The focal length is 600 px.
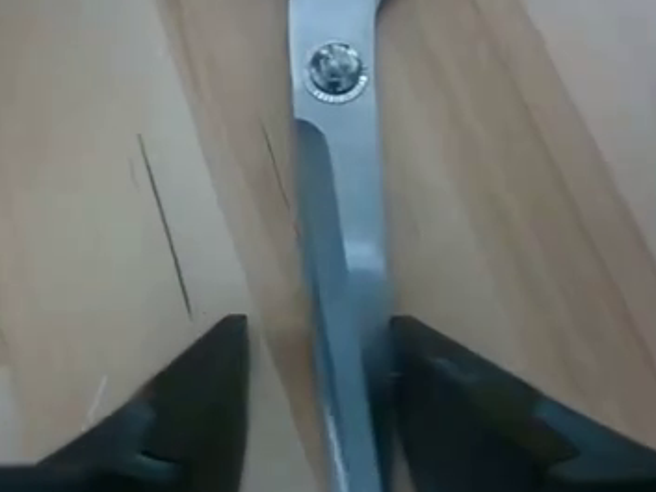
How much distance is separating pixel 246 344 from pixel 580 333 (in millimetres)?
59

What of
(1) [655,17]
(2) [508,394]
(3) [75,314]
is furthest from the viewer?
(1) [655,17]

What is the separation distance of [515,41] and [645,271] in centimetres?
4.9

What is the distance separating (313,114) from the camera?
0.107 meters

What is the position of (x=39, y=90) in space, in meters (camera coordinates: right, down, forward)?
(-0.052, -0.028, 0.104)

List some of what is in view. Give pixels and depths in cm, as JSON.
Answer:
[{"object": "silver blades", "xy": [339, 268], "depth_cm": 10.3}]

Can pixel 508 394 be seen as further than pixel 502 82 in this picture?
No

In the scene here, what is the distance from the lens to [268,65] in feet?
0.362

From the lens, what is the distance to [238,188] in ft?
0.346

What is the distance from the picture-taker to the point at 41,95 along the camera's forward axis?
103mm

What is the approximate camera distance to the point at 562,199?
11.3 centimetres

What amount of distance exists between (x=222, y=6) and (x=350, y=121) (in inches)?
1.31

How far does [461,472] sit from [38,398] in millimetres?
67

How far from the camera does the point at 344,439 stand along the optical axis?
9.9 centimetres

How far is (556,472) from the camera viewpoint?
60 mm

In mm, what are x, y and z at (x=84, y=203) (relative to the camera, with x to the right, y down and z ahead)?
(-42, -7, 101)

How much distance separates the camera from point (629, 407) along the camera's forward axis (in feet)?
0.364
